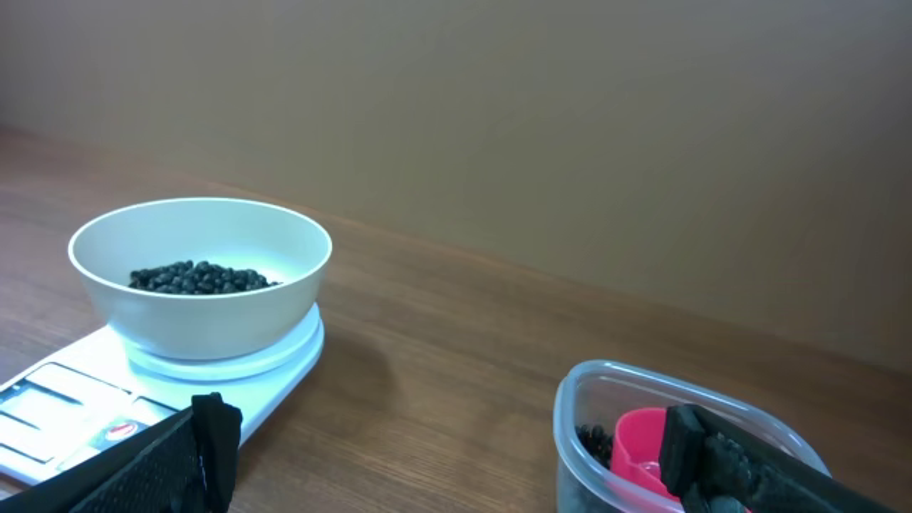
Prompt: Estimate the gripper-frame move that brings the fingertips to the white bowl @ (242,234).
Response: Move 18.8 cm left, 8.2 cm down and 30.8 cm forward.

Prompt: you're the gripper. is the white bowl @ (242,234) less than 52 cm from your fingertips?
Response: Yes

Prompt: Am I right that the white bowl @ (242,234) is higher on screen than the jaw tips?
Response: Yes.

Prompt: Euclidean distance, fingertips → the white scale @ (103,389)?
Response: That's about 30.5 cm.

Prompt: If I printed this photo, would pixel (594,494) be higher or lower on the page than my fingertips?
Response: In the photo, pixel (594,494) appears lower than the fingertips.

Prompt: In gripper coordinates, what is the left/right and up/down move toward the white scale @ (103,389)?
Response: You'd move 22.6 cm left and 13.0 cm down.

